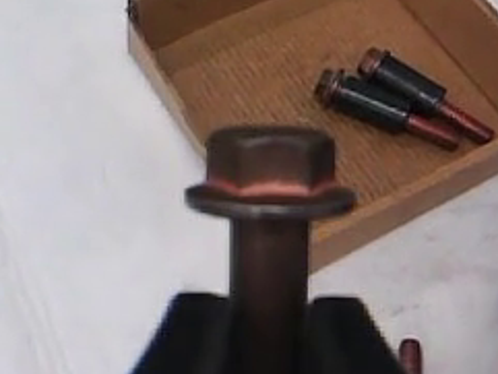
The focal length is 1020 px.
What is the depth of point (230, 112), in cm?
49.7
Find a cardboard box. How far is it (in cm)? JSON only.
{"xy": [236, 38], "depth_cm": 52.6}
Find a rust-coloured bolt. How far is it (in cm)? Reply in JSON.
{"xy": [341, 91], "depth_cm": 49.5}
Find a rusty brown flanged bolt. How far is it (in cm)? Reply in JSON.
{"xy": [267, 182], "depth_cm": 11.1}
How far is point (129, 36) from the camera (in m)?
0.496
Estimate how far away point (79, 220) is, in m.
0.454
